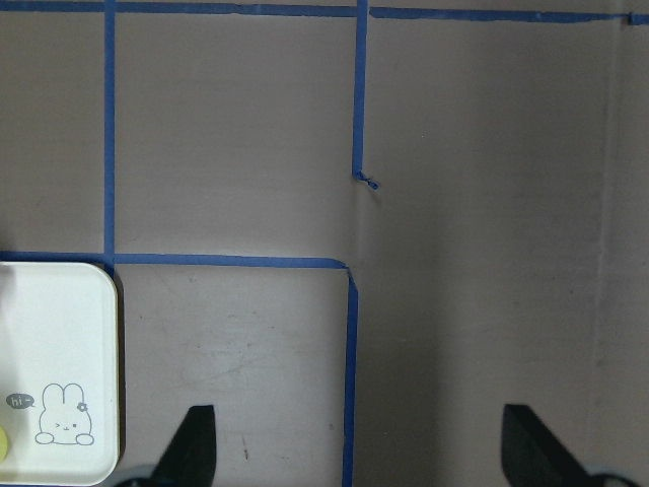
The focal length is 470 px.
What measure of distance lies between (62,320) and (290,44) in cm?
35.1

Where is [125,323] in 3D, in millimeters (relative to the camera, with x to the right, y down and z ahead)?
(-200, 77, 467)

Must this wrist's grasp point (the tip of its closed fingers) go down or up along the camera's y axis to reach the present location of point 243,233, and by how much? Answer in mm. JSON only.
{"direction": "up", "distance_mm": 69}

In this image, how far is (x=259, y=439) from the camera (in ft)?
1.551

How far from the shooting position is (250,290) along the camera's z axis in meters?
0.464

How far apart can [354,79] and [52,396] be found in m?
0.433

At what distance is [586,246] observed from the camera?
0.459 metres

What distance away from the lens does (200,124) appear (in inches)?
17.90

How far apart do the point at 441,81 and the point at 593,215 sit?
0.646 feet

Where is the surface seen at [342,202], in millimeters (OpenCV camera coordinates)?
(15, -42, 458)

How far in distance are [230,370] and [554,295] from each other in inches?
12.91

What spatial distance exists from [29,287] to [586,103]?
571 mm

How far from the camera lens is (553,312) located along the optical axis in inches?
18.22

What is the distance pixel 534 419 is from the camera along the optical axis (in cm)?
13.4

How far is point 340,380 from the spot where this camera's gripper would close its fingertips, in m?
0.318

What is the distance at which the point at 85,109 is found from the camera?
45.5 centimetres

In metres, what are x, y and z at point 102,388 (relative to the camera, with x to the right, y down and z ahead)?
(-0.224, 0.142, 0.469)

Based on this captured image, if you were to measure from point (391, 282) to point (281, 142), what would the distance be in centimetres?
17.4

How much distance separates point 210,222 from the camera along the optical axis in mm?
460

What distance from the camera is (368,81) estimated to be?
45.1cm

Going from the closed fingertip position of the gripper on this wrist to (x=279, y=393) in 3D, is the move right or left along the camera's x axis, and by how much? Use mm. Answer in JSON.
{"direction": "left", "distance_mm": 60}

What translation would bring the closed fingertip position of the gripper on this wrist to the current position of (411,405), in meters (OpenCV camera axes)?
(0.071, 0.102, 0.309)
